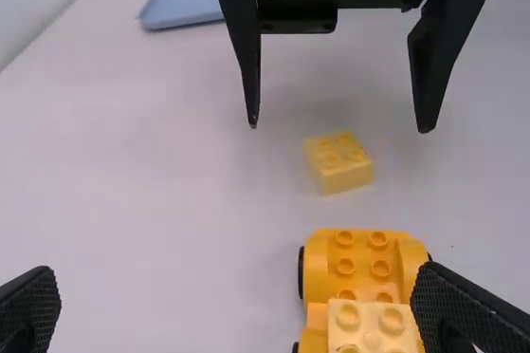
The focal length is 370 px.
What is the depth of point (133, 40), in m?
0.481
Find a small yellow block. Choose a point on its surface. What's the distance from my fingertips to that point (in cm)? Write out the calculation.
Where the fingertips would meet: pixel (236, 285), depth ≈ 9.5 cm
Small yellow block: pixel (338, 161), depth ≈ 23.3 cm
Ahead = object depth - fingertip depth = 23.3 - 9.5 = 13.8 cm
Right of the fingertips ≈ 6.5 cm
Down from the fingertips ≈ -2.7 cm
Straight-line distance = √(ahead² + right² + down²) = √(13.8² + 6.5² + (-2.7)²) = 15.5 cm
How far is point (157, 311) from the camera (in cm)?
20.4
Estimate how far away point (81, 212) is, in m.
0.272
